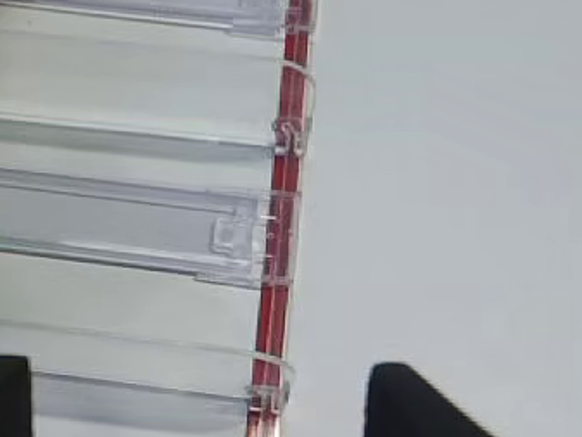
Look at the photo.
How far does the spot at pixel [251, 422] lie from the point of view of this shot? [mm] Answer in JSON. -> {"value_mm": 294}
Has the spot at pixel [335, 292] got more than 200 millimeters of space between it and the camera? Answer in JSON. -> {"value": true}
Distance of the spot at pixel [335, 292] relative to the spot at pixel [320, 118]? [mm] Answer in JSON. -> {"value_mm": 77}
